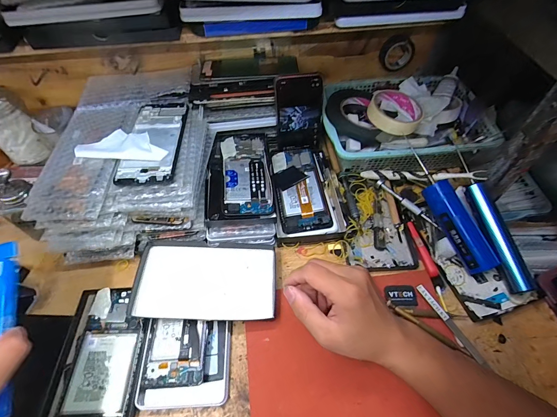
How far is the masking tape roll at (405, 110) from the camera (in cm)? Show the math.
Edges: (366, 113), (423, 113)
Actual size ≈ 9.4 cm
Size in pixels = 423 - 366 = 57 px
Focal length ≈ 300 px
Distance = focal length × actual size / size in pixels = 300 × 9.4 / 57 = 49.5 cm
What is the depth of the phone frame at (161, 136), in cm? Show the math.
Edges: (160, 105), (142, 183)
Actual size ≈ 11.0 cm
Size in pixels = √((160 - 142)² + (183 - 105)²) = 80 px
Distance = focal length × actual size / size in pixels = 300 × 11.0 / 80 = 41.2 cm
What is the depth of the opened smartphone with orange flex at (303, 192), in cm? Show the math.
Edges: (295, 149), (308, 231)
Actual size ≈ 13.3 cm
Size in pixels = √((308 - 295)² + (231 - 149)²) = 83 px
Distance = focal length × actual size / size in pixels = 300 × 13.3 / 83 = 48.1 cm
